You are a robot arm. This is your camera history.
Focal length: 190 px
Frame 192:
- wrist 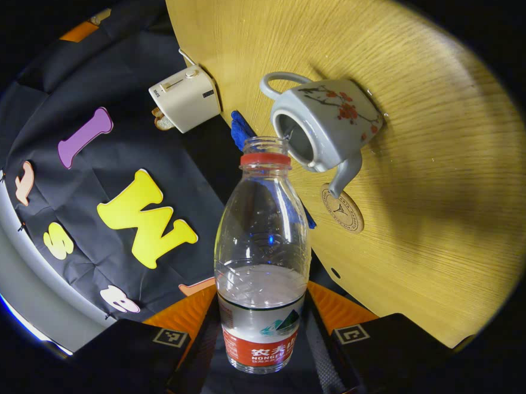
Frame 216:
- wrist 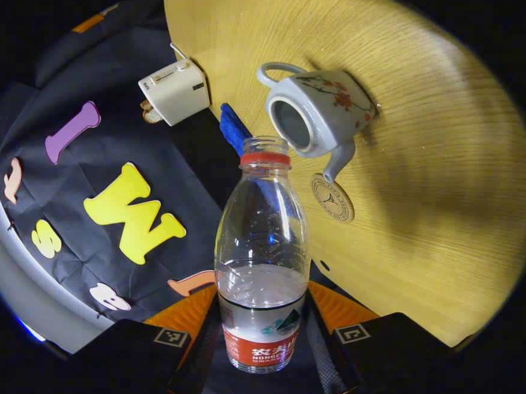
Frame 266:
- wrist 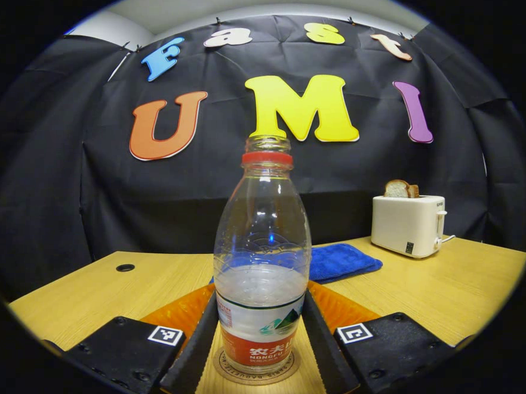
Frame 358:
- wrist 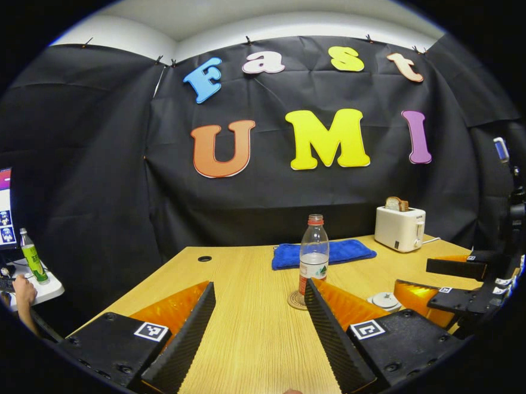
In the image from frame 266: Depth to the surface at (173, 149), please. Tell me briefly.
504 millimeters, roughly.

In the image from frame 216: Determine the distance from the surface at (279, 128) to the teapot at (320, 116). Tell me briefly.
roughly 56 millimeters

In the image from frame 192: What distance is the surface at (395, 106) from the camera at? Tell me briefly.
It's 114 millimeters away.

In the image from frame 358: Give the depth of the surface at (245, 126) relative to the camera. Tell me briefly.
The surface at (245, 126) sits about 755 millimeters away.

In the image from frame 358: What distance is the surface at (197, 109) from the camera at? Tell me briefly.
Around 783 millimeters.

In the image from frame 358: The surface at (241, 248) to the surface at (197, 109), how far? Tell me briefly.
Around 752 millimeters, point to point.

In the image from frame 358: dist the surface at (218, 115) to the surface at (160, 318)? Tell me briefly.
It's about 871 millimeters.

